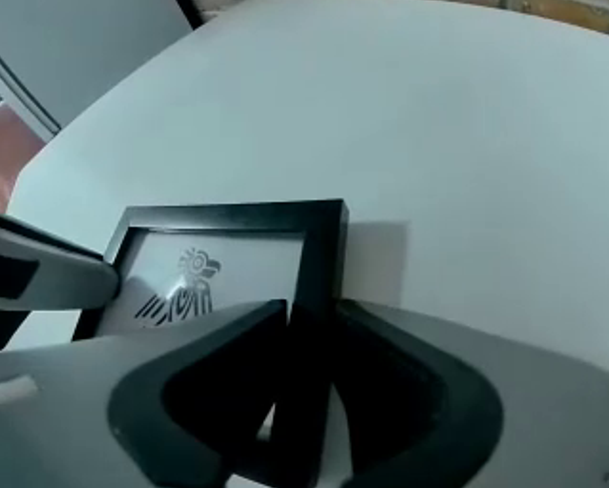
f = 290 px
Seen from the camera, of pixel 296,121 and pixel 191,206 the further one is pixel 296,121.
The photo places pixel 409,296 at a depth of 12 centimeters.
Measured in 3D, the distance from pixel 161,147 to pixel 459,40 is 29 centimeters.
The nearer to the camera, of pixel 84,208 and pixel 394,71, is pixel 394,71.
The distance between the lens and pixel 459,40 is 18 centimeters.
